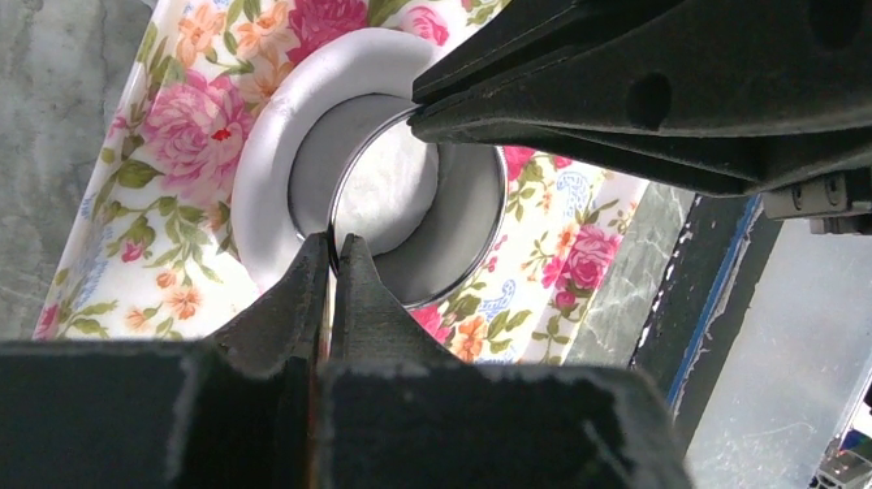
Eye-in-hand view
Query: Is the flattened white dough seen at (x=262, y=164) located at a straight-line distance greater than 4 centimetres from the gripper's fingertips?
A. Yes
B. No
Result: B
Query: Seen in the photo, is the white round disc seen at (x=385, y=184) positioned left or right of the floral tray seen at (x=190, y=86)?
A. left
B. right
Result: B
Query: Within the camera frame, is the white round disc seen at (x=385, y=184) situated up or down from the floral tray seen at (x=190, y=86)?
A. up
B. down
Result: B
